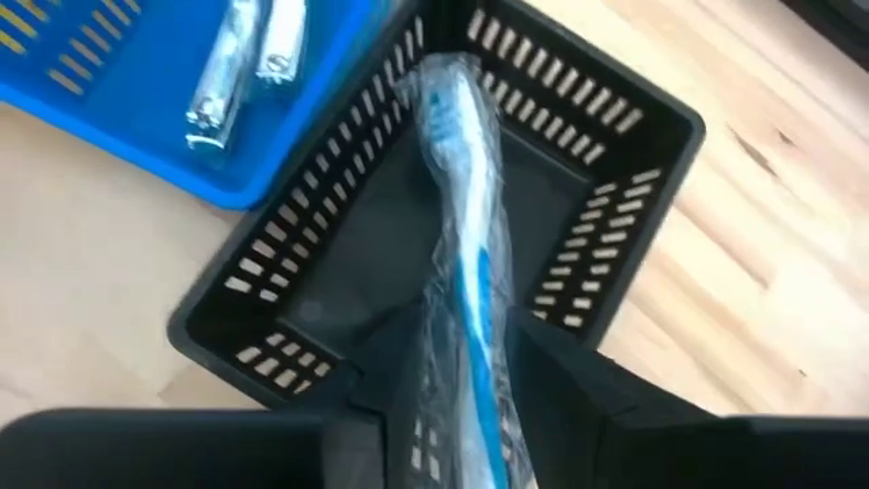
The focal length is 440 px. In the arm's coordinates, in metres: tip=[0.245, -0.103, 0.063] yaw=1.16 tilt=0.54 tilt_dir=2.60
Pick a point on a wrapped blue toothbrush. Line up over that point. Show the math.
Wrapped blue toothbrush: at (462, 258)
Going straight down, the gripper lands at: (462, 323)
Error right in the picture ≈ 0.000 m
Error up in the picture ≈ 0.020 m
Picture right, in the arm's axes = (cos(yaw), sin(yaw)) = (cos(1.16), sin(1.16)) = (0.399, 0.917)
Picture up, in the arm's axes = (-sin(yaw), cos(yaw)) = (-0.917, 0.399)
Move = error right * picture right + error up * picture up = 0.000 * (0.399, 0.917) + 0.020 * (-0.917, 0.399) = (-0.018, 0.008) m
Goal = tip + move = (0.245, -0.103) + (-0.018, 0.008) = (0.227, -0.095) m
Length of the move = sqrt((-0.018)^2 + 0.008^2) = 0.01970 m
Lined up to begin with (within 0.02 m)? 0.01970 < 0.02, so yes
